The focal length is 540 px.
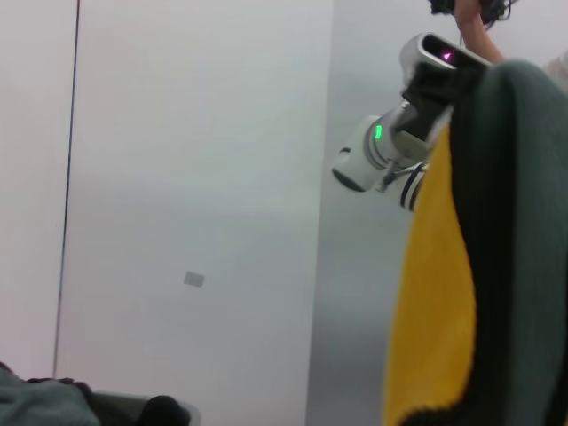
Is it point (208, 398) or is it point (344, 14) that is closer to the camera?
point (208, 398)

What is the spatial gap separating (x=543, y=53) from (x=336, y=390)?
1.008m

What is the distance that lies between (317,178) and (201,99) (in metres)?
0.218

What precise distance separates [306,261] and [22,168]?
1.406ft

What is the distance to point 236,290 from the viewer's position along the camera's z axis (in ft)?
2.757

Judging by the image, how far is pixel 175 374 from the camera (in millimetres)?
823

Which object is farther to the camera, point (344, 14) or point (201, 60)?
point (344, 14)

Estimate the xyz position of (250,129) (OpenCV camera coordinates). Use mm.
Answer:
(-42, -135, 838)

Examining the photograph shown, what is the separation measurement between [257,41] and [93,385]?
1.871 feet

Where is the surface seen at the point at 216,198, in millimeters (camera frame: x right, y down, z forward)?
(-95, -27, 831)

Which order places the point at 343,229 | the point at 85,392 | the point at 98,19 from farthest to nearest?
the point at 343,229
the point at 98,19
the point at 85,392

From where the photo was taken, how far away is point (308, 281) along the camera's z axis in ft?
2.838

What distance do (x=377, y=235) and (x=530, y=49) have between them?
25.01 inches

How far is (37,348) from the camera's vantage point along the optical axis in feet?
2.495

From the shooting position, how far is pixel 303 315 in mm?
864

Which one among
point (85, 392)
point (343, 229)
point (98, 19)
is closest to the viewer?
point (85, 392)

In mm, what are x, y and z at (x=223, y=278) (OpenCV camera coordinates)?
(-85, 96, 836)

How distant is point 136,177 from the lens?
805 mm

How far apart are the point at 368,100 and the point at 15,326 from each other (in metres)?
0.947

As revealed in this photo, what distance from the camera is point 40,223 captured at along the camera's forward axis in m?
0.737

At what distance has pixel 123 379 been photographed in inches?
31.79

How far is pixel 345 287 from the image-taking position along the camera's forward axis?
129.7 cm
